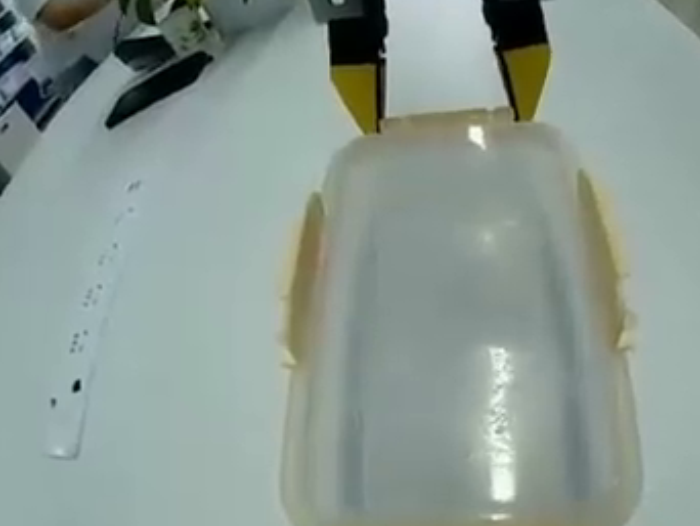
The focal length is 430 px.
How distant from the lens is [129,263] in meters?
0.330

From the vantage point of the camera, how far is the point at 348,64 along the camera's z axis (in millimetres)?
179

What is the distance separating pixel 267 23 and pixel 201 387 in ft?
1.832

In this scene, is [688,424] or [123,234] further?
[123,234]

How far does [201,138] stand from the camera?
406 mm

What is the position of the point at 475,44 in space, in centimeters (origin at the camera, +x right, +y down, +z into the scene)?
(10.4, -21.8, 37.1)

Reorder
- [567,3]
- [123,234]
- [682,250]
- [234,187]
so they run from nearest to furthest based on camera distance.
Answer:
1. [682,250]
2. [234,187]
3. [123,234]
4. [567,3]

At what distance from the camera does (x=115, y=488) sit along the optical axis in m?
0.218

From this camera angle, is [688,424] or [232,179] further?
[232,179]

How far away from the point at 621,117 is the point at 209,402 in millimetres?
333

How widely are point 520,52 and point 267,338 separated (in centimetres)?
19.1

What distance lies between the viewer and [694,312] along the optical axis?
168 millimetres

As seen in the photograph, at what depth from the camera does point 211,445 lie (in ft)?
0.695

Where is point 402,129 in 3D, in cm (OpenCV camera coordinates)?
(2.2, -6.3, 19.8)

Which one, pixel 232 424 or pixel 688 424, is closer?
pixel 688 424

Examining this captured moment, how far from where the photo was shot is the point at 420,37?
0.404 metres

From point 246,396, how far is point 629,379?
0.193 metres

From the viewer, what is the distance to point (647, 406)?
15.2cm

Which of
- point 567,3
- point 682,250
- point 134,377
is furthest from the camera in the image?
point 567,3

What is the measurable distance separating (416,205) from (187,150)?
0.949 feet

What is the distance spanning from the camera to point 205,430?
0.714ft

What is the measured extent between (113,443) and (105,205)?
0.880ft

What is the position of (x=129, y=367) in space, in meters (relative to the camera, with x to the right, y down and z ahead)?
(-0.155, 0.060, 0.266)
